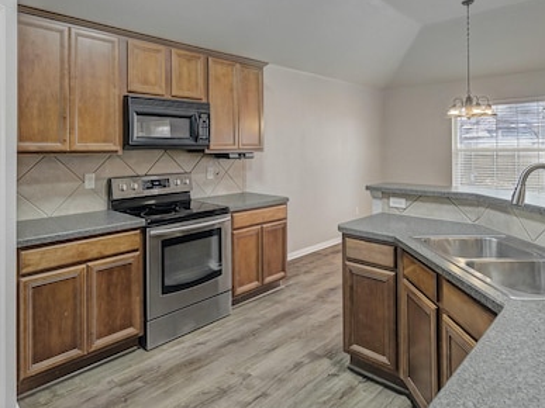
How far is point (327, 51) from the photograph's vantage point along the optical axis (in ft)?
15.3

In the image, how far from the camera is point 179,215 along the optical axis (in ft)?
9.68

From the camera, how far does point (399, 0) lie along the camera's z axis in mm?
4035

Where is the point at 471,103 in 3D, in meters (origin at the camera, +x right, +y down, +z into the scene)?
(1.97, -1.03, 3.77)

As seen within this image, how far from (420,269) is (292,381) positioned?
1.11m

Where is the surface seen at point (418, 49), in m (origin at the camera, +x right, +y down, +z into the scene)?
(2.13, -2.28, 5.38)

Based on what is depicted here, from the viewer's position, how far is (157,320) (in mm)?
2892

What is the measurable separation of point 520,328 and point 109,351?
2482 millimetres

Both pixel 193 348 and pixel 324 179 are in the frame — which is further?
pixel 324 179

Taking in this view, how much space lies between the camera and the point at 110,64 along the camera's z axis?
2735 mm

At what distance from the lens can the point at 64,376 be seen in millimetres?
2521

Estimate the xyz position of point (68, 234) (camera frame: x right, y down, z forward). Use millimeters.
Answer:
(-1273, 173, 2360)

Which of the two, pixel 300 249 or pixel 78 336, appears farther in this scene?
pixel 300 249

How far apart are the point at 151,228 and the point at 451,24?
14.8 feet

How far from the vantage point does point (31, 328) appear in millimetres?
2285

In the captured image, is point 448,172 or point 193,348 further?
point 448,172

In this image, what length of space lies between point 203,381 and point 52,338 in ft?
3.12

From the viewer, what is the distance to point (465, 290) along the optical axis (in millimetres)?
1606

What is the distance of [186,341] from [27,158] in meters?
1.81

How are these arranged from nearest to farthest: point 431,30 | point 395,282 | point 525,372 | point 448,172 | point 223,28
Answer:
1. point 525,372
2. point 395,282
3. point 223,28
4. point 431,30
5. point 448,172

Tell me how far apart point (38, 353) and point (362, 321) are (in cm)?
195

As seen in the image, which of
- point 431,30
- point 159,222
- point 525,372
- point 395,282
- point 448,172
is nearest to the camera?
point 525,372

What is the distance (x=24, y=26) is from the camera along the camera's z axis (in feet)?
7.47
